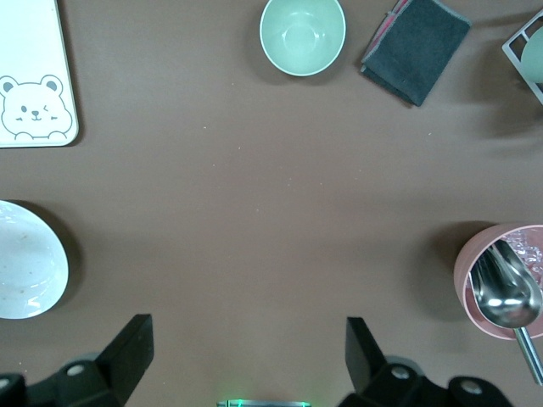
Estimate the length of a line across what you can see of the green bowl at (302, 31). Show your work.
Physical size ~ 12.1 cm
Edges: (260, 38), (344, 38)
Apparent size = 344 - 260 = 84 px
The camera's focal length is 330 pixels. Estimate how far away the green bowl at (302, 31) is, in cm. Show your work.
Distance from the camera = focal length * physical size / apparent size = 330 * 12.1 / 84 = 47.5 cm
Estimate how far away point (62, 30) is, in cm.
50.8
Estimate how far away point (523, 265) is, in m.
0.55
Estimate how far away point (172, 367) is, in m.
0.66
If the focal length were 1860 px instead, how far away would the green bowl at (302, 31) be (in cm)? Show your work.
Distance from the camera = focal length * physical size / apparent size = 1860 * 12.1 / 84 = 267.9 cm
